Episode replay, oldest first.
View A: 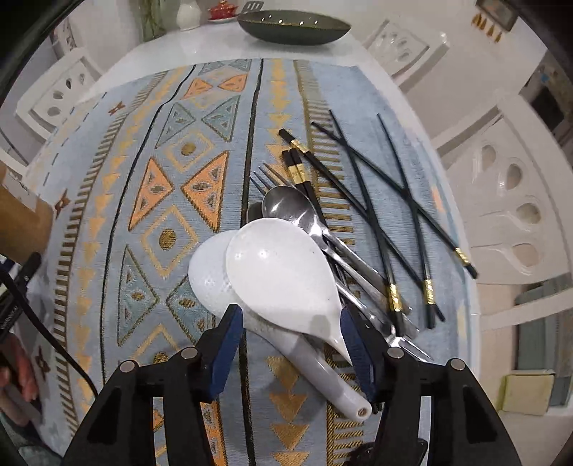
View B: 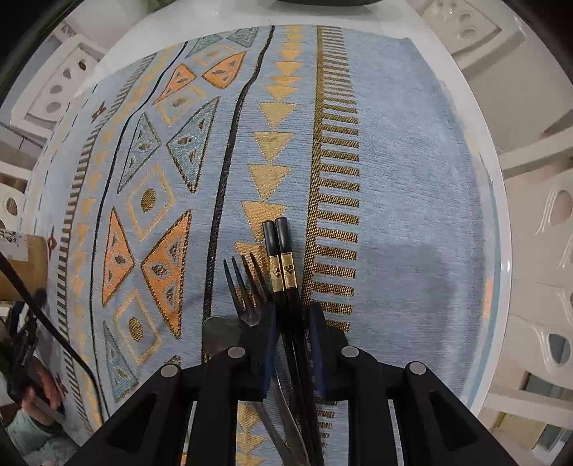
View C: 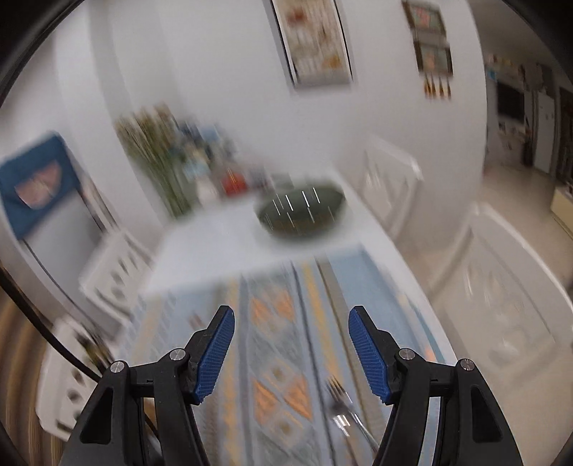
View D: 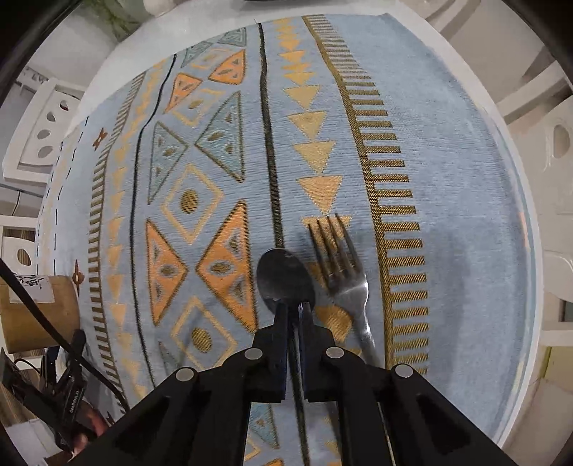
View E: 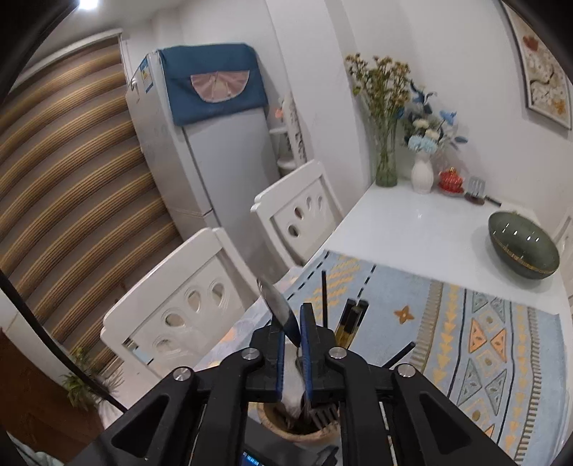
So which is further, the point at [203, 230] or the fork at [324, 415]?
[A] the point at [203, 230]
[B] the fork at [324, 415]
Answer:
A
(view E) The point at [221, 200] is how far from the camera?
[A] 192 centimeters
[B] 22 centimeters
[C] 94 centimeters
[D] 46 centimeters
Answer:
C
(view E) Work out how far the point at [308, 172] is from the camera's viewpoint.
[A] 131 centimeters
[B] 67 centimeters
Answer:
B
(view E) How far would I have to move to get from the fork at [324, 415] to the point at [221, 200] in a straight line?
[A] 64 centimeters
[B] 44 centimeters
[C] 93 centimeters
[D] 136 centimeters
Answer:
C
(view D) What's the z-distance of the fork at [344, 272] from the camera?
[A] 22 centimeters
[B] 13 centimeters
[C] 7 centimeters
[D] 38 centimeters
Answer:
B
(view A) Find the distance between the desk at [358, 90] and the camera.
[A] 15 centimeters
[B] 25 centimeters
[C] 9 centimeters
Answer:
B
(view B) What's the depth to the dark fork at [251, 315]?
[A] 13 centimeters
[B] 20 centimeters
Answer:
A
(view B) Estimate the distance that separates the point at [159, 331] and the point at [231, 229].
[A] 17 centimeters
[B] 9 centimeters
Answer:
B
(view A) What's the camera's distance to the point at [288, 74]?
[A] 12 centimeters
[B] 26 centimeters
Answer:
B
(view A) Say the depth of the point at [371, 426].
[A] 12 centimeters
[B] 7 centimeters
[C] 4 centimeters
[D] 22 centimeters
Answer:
A
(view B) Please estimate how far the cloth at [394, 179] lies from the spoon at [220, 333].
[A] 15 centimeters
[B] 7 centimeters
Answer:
A
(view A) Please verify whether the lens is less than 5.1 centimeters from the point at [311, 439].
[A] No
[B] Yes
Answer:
A
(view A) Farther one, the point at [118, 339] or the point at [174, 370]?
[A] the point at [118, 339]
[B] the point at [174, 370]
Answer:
A
